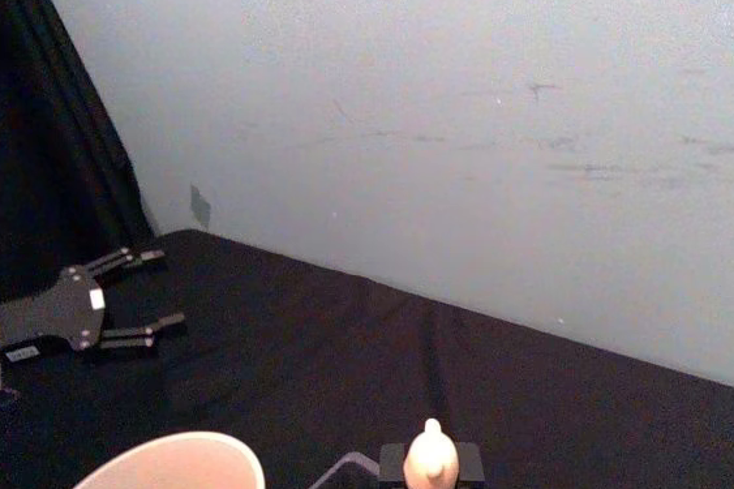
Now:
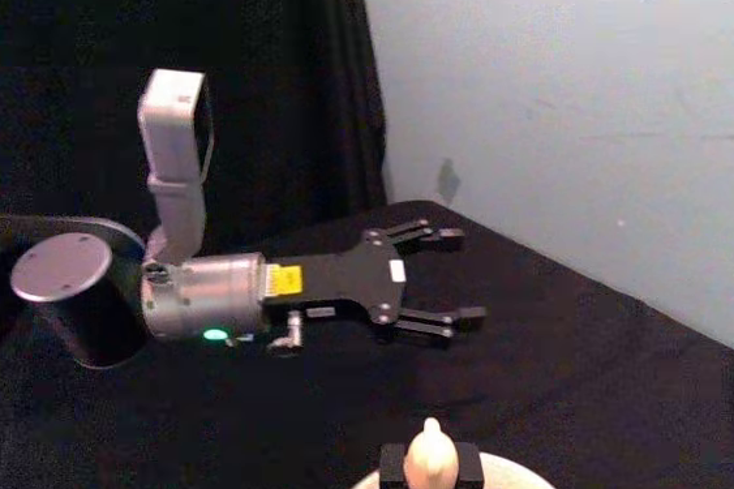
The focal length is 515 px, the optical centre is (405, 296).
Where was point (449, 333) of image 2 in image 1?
[150, 342]
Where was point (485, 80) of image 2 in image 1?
[200, 108]
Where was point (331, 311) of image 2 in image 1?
[34, 349]
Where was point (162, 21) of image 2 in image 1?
out of view
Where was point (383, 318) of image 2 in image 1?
[84, 344]
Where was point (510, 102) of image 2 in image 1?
[225, 126]
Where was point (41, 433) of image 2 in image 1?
out of view
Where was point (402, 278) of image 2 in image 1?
[102, 305]
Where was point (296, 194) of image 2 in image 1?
[48, 248]
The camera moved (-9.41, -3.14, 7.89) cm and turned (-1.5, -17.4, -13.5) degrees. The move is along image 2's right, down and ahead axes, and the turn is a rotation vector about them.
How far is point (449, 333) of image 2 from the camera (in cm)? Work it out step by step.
In image 1: (150, 342)
Lens distortion: small
Without the rotation = (150, 342) rotated by (1.5, 17.4, 13.5) degrees = (321, 287)
Disparity in x = 321 - 449 = -128 px
Pixels from centre = 321 - 405 = -84 px
Depth = (focal length · move right - pixels from centre · move ahead) / disparity = (515 · (-9.41) - (-84) · 7.89) / (-128) = (-4846.15 - (-662.76)) / (-128) = -4183.39 / (-128) = 32.7 cm
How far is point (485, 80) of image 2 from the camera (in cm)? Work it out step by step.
In image 1: (200, 108)
Lens distortion: small
Without the rotation = (200, 108) rotated by (1.5, 17.4, 13.5) degrees = (411, 81)
Disparity in x = 411 - 485 = -74 px
Pixels from centre = 411 - 405 = 6 px
Depth = (focal length · move right - pixels from centre · move ahead) / disparity = (515 · (-9.41) - 6 · 7.89) / (-74) = (-4846.15 - 47.34) / (-74) = -4893.49 / (-74) = 66.1 cm
